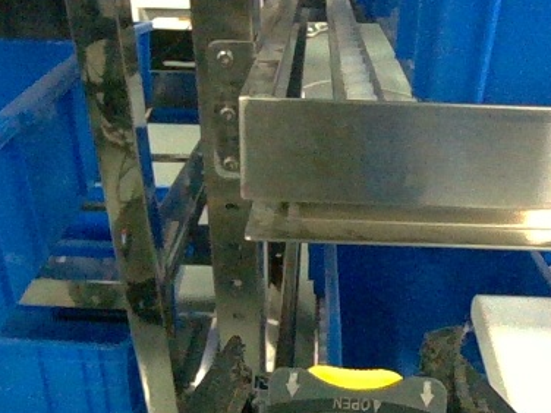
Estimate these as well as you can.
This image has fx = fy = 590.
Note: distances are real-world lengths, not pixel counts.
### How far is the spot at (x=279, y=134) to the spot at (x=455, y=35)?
11.8cm

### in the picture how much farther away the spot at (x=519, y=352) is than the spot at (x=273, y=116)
6.7cm

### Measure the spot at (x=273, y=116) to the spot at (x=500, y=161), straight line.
14.2cm

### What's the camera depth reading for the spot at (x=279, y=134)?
36.7cm

